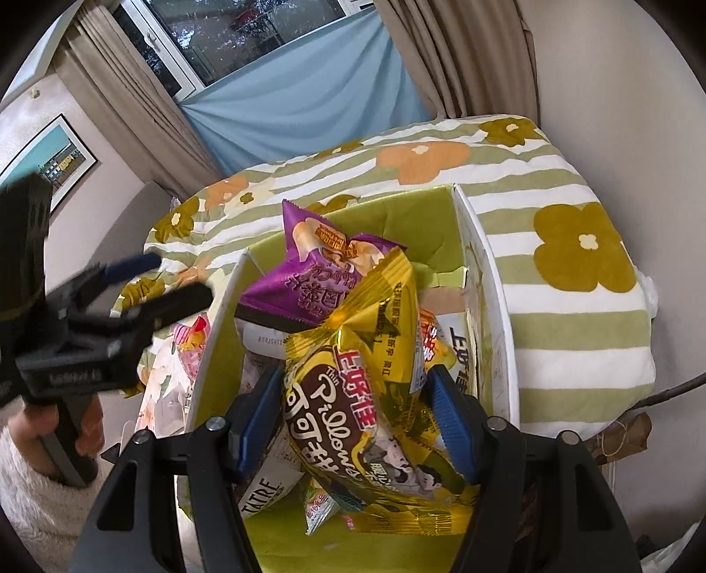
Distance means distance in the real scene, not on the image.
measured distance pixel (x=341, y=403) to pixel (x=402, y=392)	2.6 centimetres
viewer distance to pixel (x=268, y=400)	8.9 centimetres
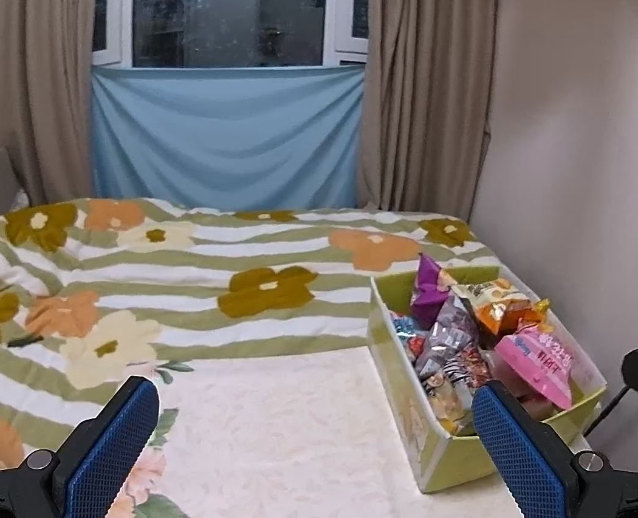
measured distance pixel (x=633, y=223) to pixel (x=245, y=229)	128.5 centimetres
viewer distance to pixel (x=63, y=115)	112.8 centimetres
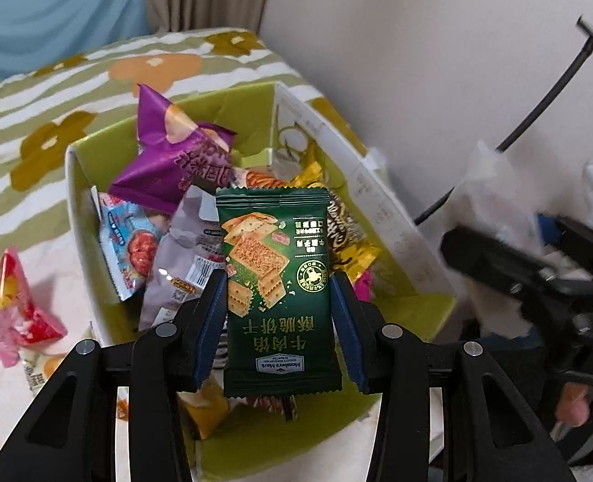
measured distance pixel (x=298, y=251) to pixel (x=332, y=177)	20.4 centimetres
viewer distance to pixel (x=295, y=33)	91.4 centimetres
